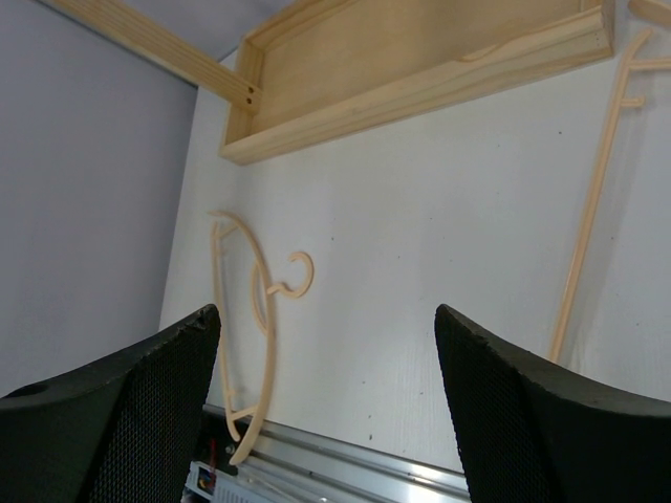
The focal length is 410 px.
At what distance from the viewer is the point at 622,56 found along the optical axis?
0.351m

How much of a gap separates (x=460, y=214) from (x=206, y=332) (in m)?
0.347

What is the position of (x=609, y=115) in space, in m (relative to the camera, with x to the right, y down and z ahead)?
(0.234, -0.119, 0.347)

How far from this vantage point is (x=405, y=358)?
433 mm

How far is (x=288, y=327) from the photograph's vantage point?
0.565m

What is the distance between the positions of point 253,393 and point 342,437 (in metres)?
0.174

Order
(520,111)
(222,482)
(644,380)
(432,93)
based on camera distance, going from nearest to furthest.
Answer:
(644,380) < (520,111) < (432,93) < (222,482)

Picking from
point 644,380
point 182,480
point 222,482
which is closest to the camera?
point 182,480

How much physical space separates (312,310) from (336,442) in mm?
162

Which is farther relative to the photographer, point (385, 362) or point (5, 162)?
point (5, 162)

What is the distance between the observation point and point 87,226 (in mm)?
815

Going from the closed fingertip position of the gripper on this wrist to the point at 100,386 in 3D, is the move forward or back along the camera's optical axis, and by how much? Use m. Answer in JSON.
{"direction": "back", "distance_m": 0.072}

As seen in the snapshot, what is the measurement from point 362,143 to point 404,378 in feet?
0.994

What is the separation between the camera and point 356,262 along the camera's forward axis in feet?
1.662

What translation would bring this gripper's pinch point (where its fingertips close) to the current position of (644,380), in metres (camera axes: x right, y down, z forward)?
(0.228, 0.072, 0.146)

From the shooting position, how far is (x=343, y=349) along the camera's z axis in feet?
1.613

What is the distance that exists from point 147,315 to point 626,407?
0.944 meters

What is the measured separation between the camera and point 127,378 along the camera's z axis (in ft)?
0.271

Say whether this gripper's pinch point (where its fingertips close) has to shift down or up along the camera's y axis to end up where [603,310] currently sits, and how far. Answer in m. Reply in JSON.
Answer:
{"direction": "down", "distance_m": 0.024}

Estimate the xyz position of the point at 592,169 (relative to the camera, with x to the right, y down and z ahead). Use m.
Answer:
(0.221, -0.074, 0.348)

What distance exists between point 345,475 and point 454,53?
491 mm

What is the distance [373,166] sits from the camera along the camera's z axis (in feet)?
1.713

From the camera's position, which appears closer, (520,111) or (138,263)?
(520,111)

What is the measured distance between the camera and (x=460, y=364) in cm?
11.6

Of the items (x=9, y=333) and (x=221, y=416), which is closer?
(x=221, y=416)

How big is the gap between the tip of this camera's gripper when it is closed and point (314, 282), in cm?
40.2

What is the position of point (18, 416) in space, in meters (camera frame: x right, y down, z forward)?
(-0.042, 0.022, 0.054)
